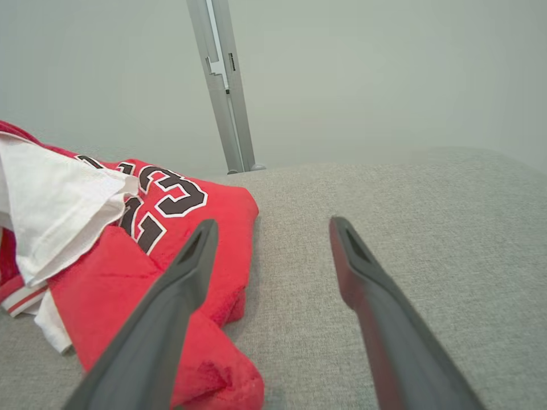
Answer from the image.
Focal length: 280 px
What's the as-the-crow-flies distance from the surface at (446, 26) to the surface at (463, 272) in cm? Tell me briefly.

Estimated: 58.0 centimetres.

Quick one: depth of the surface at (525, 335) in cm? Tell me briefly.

About 17.4 centimetres.

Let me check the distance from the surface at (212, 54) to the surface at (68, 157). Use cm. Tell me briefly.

Straight line: 45.2 centimetres.

